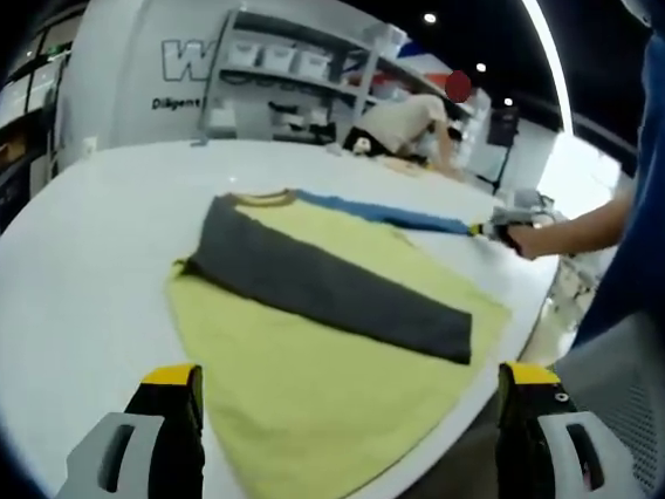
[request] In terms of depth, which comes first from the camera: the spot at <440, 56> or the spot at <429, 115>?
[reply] spot at <429, 115>
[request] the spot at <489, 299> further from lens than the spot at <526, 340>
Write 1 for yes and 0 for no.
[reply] 1
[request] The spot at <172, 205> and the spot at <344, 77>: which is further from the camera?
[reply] spot at <344, 77>
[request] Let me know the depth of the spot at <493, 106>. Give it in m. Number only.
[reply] 3.98
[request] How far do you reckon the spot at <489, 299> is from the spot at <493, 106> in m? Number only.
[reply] 5.93
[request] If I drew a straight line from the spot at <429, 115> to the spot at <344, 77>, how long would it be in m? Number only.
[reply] 1.85
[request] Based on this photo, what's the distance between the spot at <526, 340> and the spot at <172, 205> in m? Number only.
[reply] 0.57
